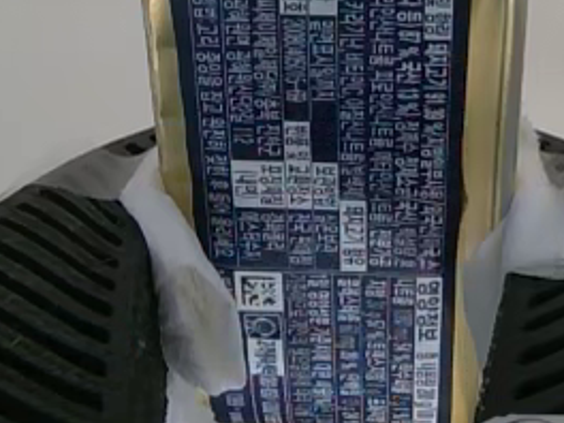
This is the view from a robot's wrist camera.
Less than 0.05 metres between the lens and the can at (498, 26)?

no

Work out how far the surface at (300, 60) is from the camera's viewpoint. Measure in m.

0.099 metres

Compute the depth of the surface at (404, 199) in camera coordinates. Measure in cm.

10.3 centimetres

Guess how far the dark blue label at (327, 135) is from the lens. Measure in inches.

4.0 inches

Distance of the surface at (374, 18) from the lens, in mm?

95 millimetres

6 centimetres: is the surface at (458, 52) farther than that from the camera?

yes

